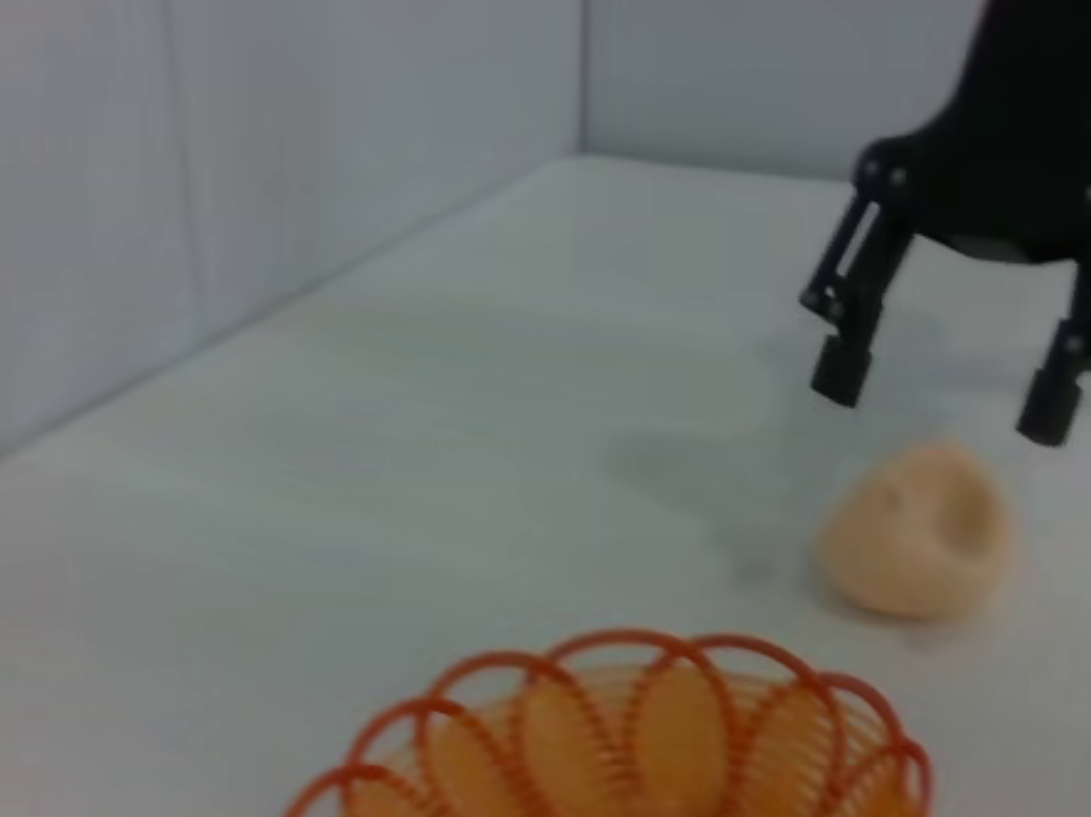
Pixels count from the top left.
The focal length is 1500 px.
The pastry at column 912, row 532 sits 19 inches from the camera.
